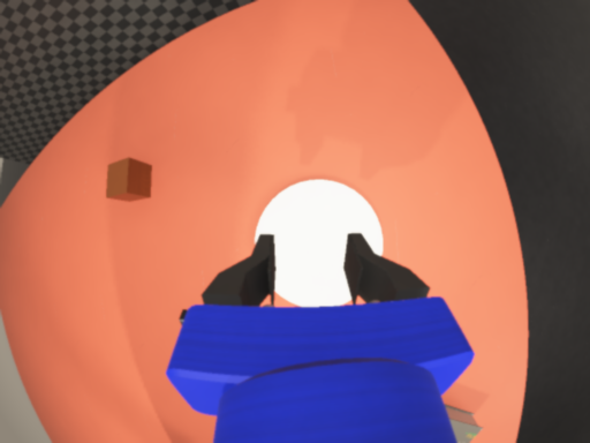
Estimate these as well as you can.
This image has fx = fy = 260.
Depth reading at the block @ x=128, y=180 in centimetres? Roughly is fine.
19
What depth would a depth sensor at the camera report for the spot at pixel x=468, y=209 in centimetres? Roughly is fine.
16
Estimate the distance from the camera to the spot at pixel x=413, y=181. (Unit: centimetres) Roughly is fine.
17
